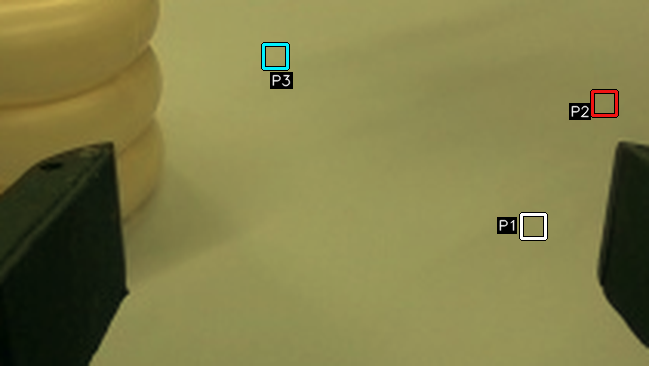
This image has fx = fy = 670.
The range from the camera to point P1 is 12 inches.
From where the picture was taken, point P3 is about 17 inches away.
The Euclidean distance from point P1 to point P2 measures 6 inches.
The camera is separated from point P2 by 17 inches.
